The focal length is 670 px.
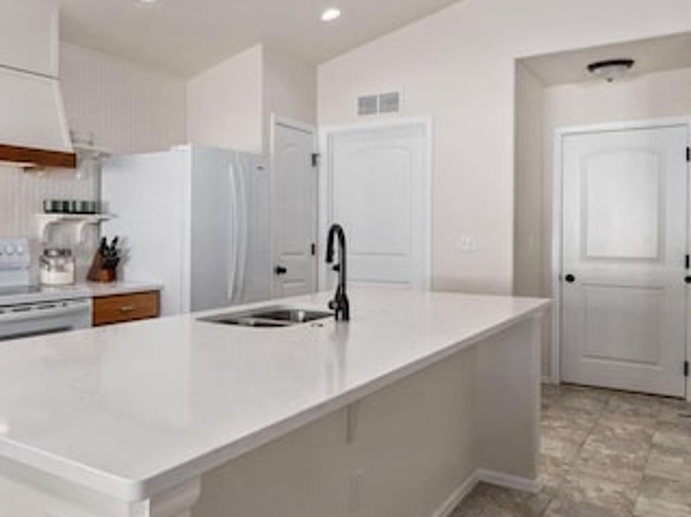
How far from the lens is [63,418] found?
1.03 m

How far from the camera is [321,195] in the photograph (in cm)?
522

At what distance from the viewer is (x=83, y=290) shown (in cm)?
337

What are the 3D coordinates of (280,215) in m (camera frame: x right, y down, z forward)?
(-0.48, -0.31, 4.75)

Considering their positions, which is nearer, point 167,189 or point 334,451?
point 334,451

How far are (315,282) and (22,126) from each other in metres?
2.55

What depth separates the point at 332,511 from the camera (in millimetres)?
1866

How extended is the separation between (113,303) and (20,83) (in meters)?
1.27

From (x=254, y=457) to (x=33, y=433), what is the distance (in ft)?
2.10

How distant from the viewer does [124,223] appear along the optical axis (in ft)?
13.4

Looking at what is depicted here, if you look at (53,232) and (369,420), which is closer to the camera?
(369,420)

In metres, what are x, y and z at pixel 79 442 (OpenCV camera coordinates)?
(-0.39, 0.27, 0.92)

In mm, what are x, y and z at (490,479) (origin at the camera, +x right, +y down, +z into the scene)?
(604, 966, 3136)

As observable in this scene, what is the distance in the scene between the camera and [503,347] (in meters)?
3.13

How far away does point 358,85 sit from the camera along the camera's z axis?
16.5ft

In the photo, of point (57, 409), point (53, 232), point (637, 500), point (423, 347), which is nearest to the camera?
point (57, 409)

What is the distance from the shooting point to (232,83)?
4.59m

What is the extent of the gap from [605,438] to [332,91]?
2.92 m

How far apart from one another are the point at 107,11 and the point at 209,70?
1236 mm

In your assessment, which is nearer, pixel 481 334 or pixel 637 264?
pixel 481 334

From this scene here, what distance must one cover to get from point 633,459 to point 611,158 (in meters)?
2.26

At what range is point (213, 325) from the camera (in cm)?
213

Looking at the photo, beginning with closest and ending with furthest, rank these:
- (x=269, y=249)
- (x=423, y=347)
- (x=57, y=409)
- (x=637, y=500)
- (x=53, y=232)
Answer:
1. (x=57, y=409)
2. (x=423, y=347)
3. (x=637, y=500)
4. (x=53, y=232)
5. (x=269, y=249)
